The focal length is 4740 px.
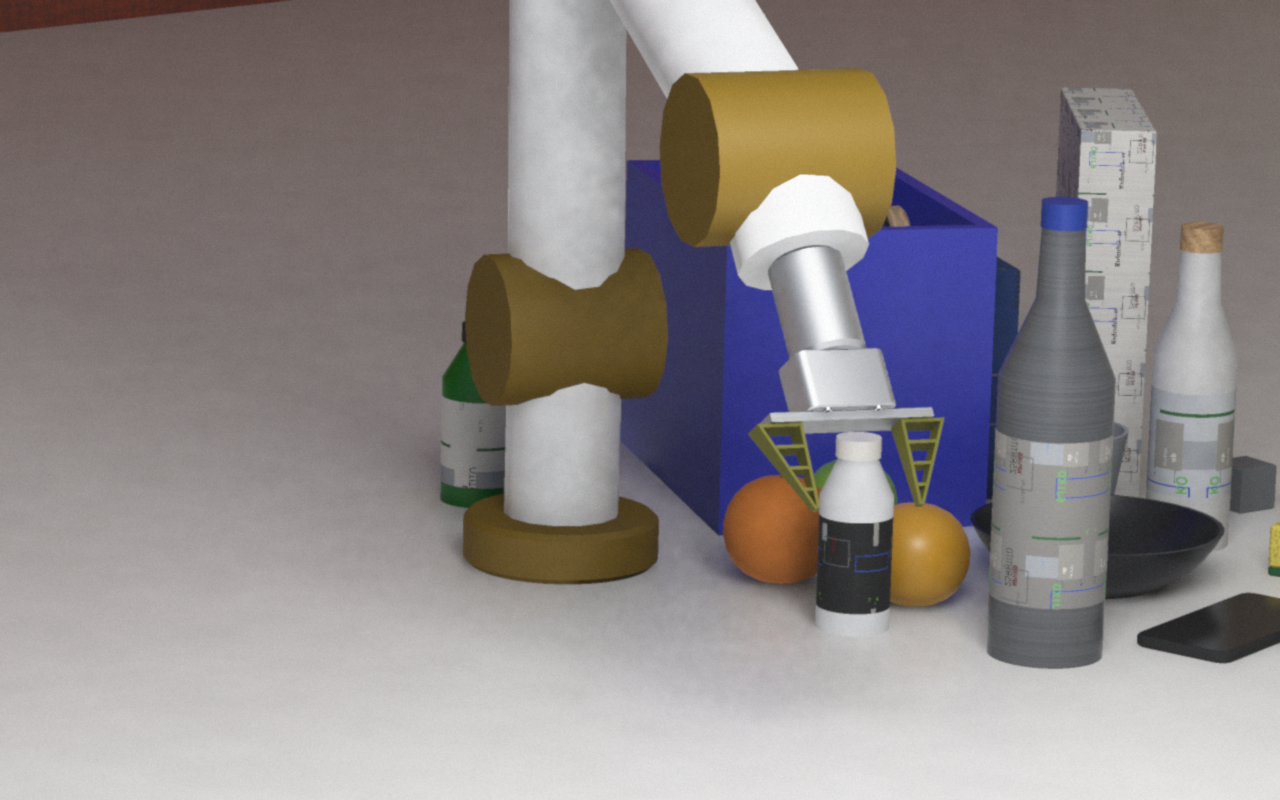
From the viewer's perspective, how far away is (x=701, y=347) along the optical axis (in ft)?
11.216

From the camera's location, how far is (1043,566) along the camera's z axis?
305.5 cm

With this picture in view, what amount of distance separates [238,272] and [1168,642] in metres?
1.395

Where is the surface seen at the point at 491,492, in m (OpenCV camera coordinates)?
(-0.108, 0.067, 3.446)

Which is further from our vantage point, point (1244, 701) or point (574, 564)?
point (574, 564)

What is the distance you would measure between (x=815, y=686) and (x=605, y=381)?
331mm

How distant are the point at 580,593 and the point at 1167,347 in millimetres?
467

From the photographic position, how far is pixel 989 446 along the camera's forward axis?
3.504 meters

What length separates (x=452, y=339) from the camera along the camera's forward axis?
13.193ft

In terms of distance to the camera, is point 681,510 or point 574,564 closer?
point 574,564

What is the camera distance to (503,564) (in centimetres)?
324.9

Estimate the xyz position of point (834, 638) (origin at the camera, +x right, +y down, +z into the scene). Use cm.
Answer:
(12.8, 15.7, 312.7)

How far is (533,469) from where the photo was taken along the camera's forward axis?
3.257m

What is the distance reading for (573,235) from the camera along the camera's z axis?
10.561 ft

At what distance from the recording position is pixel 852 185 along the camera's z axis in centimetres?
282.4

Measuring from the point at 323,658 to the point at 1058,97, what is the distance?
2.499 metres

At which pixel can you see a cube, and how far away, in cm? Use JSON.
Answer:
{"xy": [1252, 485], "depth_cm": 349.0}

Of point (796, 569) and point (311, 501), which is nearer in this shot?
point (796, 569)
